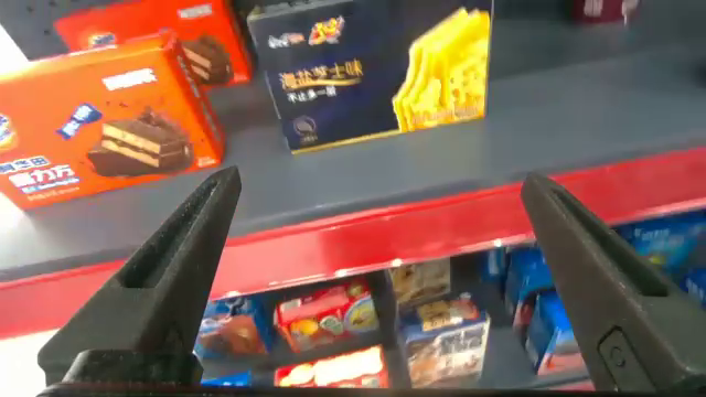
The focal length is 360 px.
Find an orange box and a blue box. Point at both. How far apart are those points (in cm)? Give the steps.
Orange box: pixel (106, 127), depth ≈ 25.8 cm
Blue box: pixel (370, 72), depth ≈ 25.4 cm
Gap across the image ≈ 19.4 cm
Depth gap = 25.8 − 25.4 = 0.4 cm
Distance = √(gap across the image² + depth gap²) = √(19.4² + 0.4²) = 19.4 cm
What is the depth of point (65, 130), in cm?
25.6
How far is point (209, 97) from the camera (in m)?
0.399
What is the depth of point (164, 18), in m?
0.368
